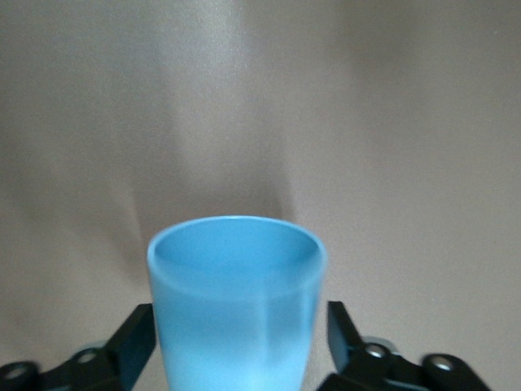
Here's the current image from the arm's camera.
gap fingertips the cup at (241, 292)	2.4 inches.
